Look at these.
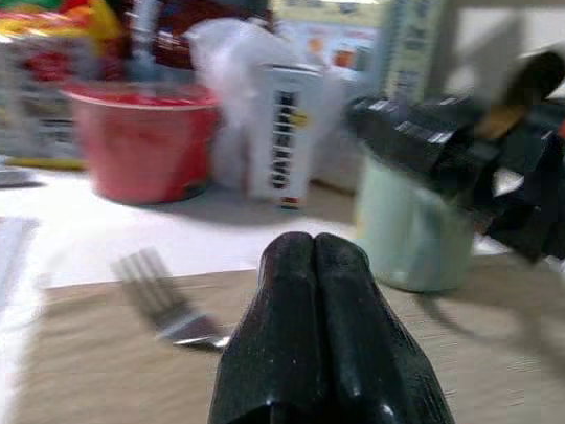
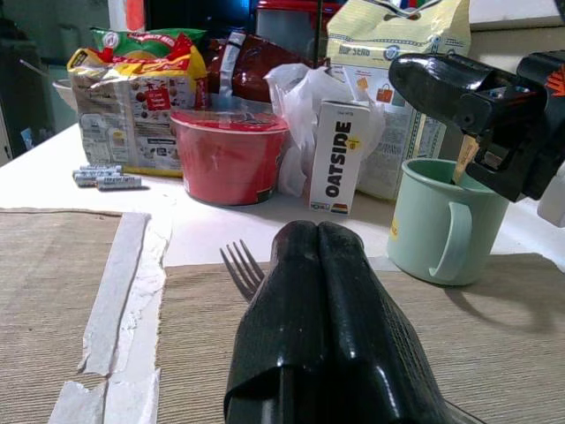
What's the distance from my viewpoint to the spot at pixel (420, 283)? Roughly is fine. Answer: 28 centimeters
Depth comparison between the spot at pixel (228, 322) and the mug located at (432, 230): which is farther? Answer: The mug located at (432, 230)
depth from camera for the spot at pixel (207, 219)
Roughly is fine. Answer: 35 centimeters
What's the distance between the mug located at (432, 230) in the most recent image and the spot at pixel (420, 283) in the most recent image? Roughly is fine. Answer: 4 centimeters
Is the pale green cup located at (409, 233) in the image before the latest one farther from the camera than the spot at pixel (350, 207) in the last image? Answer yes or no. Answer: No
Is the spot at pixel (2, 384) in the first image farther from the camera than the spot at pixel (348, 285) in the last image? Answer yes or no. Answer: Yes
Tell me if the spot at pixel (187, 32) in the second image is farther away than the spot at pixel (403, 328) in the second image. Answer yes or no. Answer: Yes
